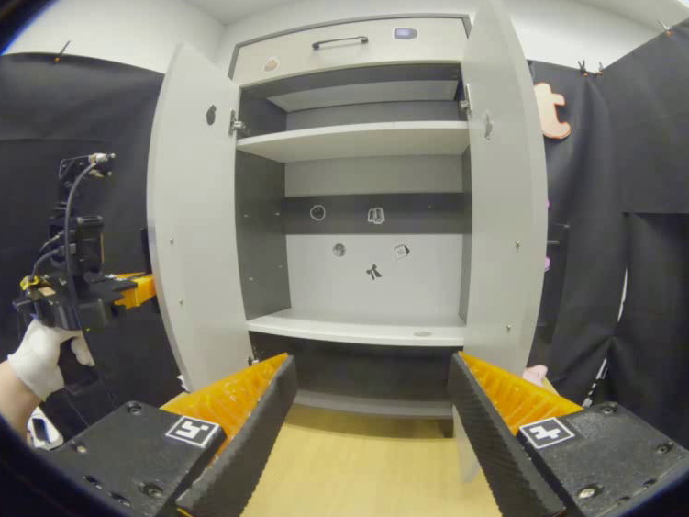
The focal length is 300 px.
farther target (the spot at (427, 182), the spot at (349, 61)): the spot at (427, 182)
more distant: the spot at (160, 66) or the spot at (156, 348): the spot at (156, 348)
the spot at (605, 270) distance from viewpoint: 14 in
the spot at (605, 270) to the spot at (349, 61) straight line: 20 in
d(the spot at (160, 66), the spot at (118, 223)): 18 in
the spot at (239, 159) distance from viewpoint: 10 in
